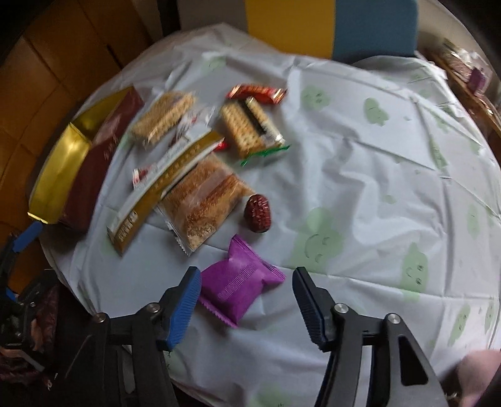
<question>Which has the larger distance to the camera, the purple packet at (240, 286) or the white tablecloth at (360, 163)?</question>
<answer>The white tablecloth is further away.</answer>
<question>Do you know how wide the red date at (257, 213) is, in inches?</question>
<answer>Somewhere near 1.0 inches.</answer>
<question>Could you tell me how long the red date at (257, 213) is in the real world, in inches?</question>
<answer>Estimated 1.4 inches.</answer>
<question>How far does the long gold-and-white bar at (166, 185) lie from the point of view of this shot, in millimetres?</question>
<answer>Around 185 millimetres.</answer>
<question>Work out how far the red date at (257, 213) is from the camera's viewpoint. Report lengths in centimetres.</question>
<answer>The depth is 16.3 centimetres.</answer>
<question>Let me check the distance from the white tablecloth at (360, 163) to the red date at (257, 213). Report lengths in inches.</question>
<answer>Looks like 5.4 inches.</answer>
